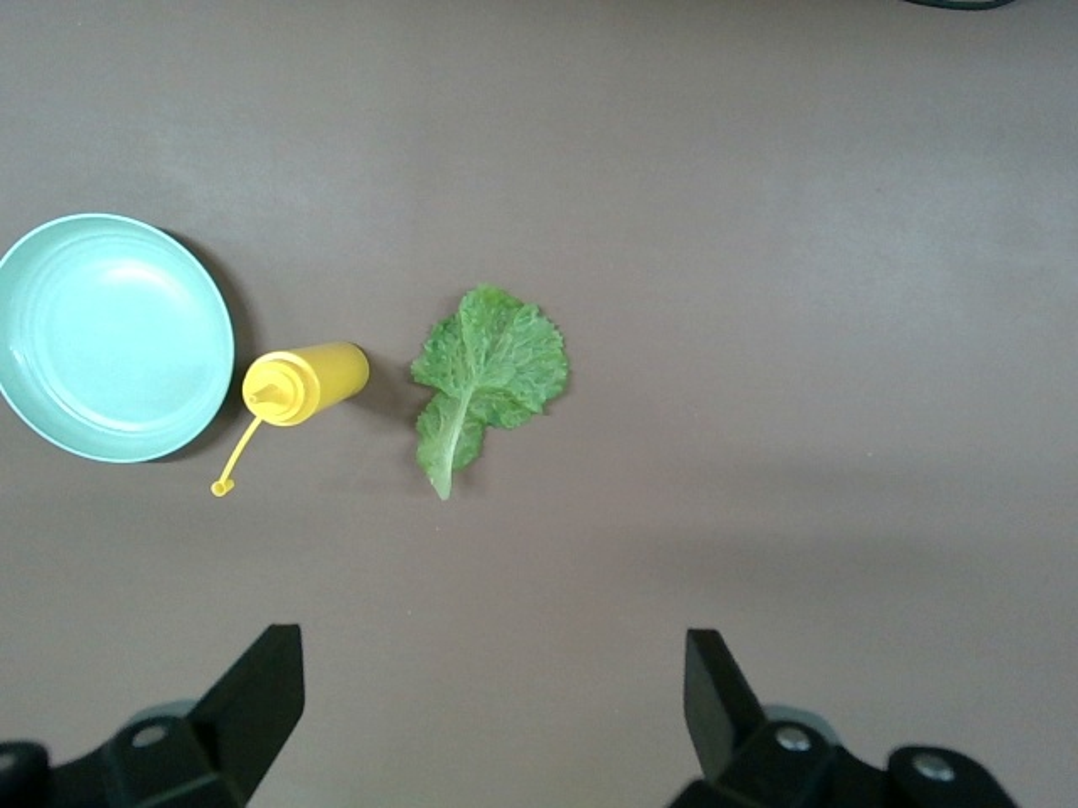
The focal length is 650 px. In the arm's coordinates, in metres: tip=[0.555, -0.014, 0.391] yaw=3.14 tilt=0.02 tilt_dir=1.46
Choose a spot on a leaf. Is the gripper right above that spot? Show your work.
Leaf: pixel (492, 361)
Going straight down, the gripper lands at: (526, 416)
Gap right in the picture ≈ -0.026 m
Gap up in the picture ≈ 0.048 m
Picture right, in the arm's axes = (cos(yaw), sin(yaw)) = (cos(3.14), sin(3.14)) = (-1.000, 0.002)
Picture up, in the arm's axes = (-sin(yaw), cos(yaw)) = (-0.002, -1.000)
Move = gap right * picture right + gap up * picture up = -0.026 * (-1.000, 0.002) + 0.048 * (-0.002, -1.000) = (0.026, -0.048) m
Target = tip + move = (0.555, -0.014) + (0.026, -0.048) = (0.581, -0.062) m
Length of the move = sqrt(0.026^2 + (-0.048)^2) = 0.055 m
Lined up (within 0.02 m)? 0.055 >= 0.02, so no
